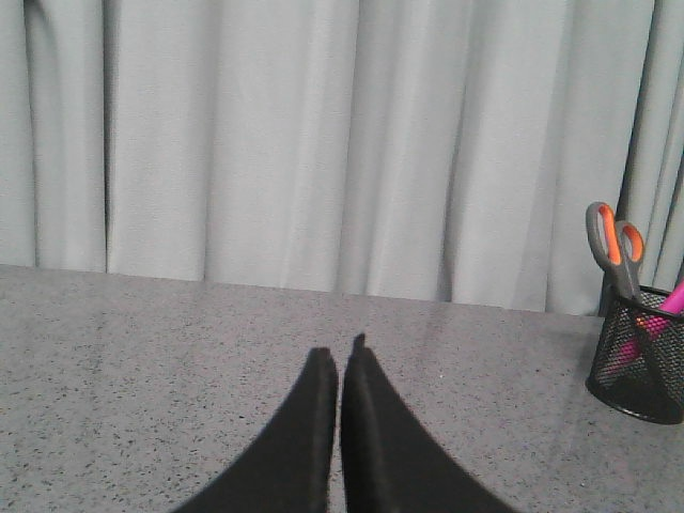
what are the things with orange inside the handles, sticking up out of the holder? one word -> scissors
Please tell me whether the bin at x=640, y=356 or the surface at x=354, y=442 is farther from the camera. Reply in plain English. -> The bin at x=640, y=356.
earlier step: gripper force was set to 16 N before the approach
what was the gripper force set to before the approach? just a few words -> it was set to 16 N
Say how far the surface at x=403, y=438 is from the bin at x=640, y=356. Reply in plain English. -> That's roughly 44.7 centimetres.
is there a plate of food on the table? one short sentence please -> no, there's no plate of food on the table.
Based on this photo, what's the distance between the surface at x=202, y=328 and the surface at x=354, y=442? Reply in plain English. -> ~43.2 centimetres
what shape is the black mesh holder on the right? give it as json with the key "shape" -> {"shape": "cylinder"}
The surface at x=643, y=212 or the surface at x=117, y=29, farther from camera? Reply in plain English. -> The surface at x=643, y=212 is the more distant one.
